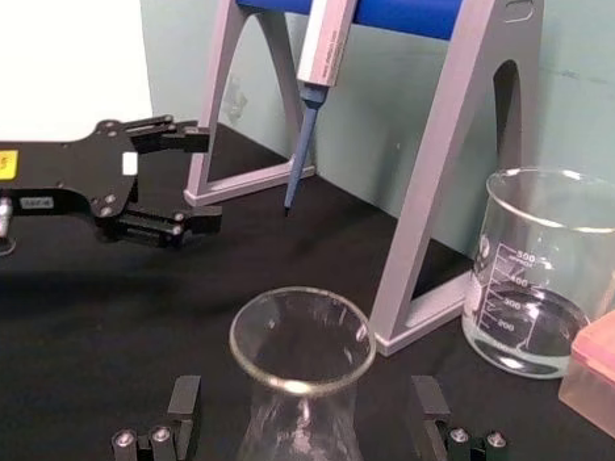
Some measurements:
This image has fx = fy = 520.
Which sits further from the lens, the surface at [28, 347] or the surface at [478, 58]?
surface at [28, 347]
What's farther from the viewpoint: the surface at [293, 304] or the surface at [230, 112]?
surface at [230, 112]
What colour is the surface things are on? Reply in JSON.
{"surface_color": "black"}
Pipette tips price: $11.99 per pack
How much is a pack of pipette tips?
A pack of pipette tips costs $11.99.
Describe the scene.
A pipette hangs from a grey stand with a blue bar, above a black surface. A clear glass vessel sits between the gripper's fingers at the front, and a glass beaker with some clear liquid stands on the right beside a pinkish box. Another black robot gripper reaches in from the left.
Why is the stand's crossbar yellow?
The stand's crossbar is blue, not yellow.
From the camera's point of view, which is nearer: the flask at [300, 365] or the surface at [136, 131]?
flask at [300, 365]
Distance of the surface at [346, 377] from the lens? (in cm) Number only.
15.1
